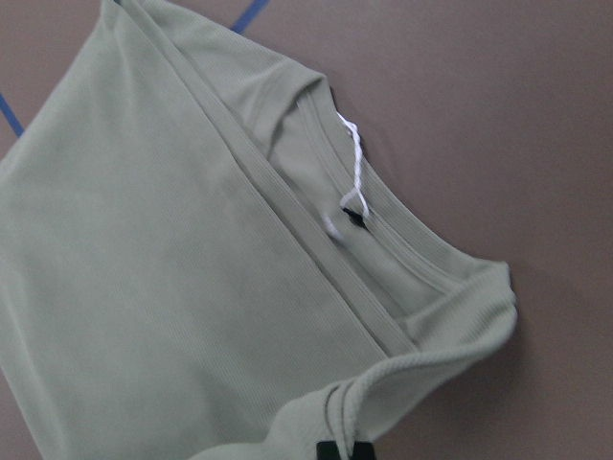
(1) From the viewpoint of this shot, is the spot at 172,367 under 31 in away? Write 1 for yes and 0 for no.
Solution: 1
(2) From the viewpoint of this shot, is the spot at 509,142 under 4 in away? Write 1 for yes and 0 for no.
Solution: 0
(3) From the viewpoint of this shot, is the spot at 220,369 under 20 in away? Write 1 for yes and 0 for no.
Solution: 1
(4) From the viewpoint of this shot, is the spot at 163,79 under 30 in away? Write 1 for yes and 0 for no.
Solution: 1
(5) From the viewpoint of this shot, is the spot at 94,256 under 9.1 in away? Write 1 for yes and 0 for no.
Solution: 0
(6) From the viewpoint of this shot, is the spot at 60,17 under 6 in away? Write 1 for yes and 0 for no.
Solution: 0
